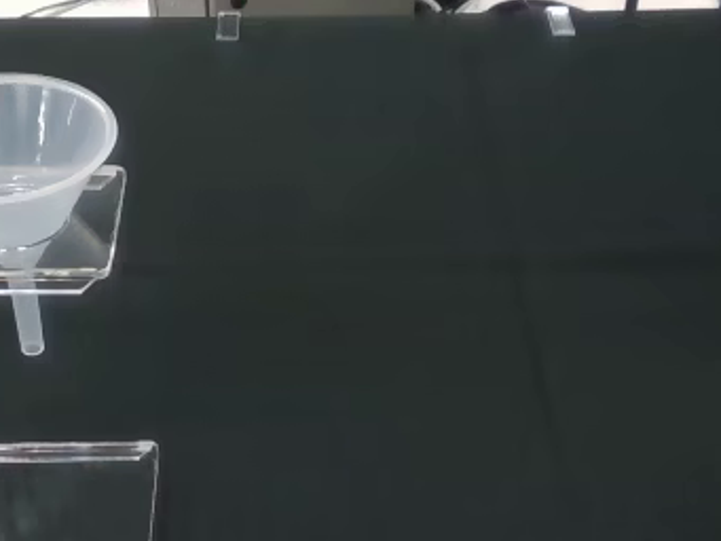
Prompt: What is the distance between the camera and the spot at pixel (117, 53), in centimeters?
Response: approximately 100.6 centimeters

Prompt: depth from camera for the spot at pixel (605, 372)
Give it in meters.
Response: approximately 0.734 meters

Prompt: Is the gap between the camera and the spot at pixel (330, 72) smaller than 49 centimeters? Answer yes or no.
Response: no

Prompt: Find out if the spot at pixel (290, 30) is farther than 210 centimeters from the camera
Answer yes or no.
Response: no

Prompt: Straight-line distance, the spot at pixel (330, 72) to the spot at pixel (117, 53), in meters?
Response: approximately 0.168 meters

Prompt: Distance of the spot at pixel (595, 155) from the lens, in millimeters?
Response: approximately 910 millimeters

